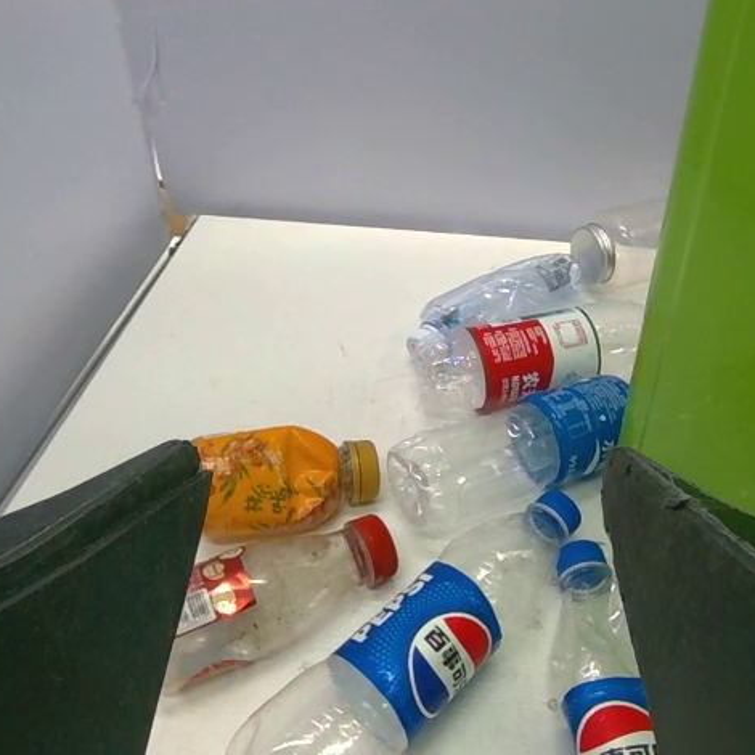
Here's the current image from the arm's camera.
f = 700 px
fingertips—the bottle located at <354, 707> distance? [cm] Use a full sentence. -> The distance from the fingertips to the bottle located at <354, 707> is 22.9 centimetres.
